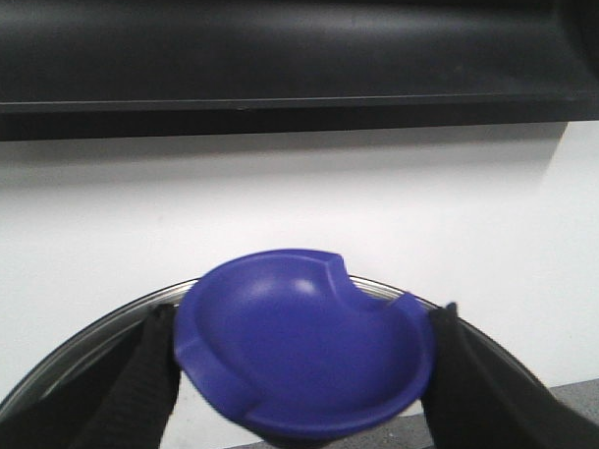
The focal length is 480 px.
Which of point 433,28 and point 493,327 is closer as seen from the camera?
point 433,28

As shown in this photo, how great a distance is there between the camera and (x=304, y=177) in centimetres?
39.6

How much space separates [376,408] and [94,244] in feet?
1.076

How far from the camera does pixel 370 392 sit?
0.343 ft

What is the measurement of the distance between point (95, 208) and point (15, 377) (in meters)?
0.154

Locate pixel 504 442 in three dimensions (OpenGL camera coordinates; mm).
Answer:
(31, -33, -75)

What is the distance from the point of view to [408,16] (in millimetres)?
348

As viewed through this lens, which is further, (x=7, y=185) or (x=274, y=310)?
(x=7, y=185)

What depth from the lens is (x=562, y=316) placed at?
504mm

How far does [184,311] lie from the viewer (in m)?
0.111

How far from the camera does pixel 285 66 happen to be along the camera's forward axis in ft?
1.045

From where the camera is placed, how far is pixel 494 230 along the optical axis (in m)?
0.453

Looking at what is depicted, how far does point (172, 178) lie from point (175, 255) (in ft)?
0.209

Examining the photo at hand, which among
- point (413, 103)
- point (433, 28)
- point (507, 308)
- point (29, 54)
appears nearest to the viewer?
point (29, 54)

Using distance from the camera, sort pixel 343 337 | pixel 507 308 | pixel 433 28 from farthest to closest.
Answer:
pixel 507 308 → pixel 433 28 → pixel 343 337

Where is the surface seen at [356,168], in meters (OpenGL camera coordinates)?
(0.048, 0.047, -0.405)

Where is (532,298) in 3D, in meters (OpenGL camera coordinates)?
(0.233, -0.073, -0.488)

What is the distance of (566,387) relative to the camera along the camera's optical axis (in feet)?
1.759

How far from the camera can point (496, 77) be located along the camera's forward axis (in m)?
0.353

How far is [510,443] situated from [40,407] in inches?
2.71

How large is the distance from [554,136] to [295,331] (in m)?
0.407

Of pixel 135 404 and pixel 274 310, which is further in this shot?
pixel 274 310

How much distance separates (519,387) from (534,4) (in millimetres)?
382
